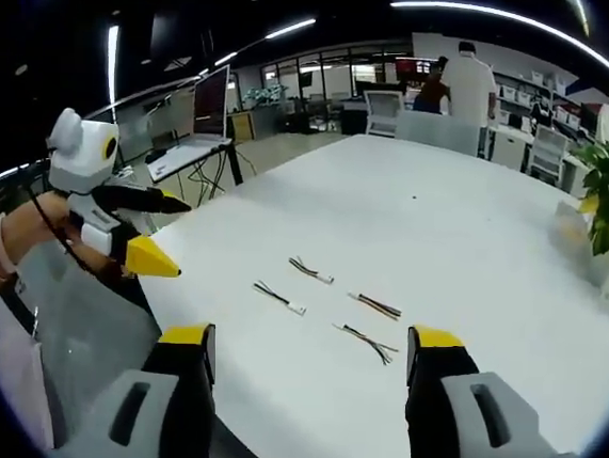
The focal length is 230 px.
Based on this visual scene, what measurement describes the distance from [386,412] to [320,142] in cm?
424.1

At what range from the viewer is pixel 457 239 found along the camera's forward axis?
380mm

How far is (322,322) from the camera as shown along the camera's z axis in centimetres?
28.7

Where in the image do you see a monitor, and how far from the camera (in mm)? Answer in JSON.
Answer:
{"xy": [210, 104], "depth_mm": 647}

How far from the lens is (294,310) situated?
31.0 cm

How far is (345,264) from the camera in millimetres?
374

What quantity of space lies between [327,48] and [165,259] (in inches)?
250.46

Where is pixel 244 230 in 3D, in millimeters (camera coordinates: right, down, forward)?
(-134, 2, 497)

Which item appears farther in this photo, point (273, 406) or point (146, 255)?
point (273, 406)

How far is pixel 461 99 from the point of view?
1646 mm

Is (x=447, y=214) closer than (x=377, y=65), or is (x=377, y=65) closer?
(x=447, y=214)

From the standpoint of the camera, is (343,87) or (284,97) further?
(284,97)

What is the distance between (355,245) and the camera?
1.347 ft

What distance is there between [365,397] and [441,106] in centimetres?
291.3

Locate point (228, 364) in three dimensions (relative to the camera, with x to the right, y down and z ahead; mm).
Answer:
(-99, 176, 244)

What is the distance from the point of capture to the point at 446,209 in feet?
1.537

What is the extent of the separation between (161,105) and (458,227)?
6320 millimetres

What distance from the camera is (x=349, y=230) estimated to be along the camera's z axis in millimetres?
451
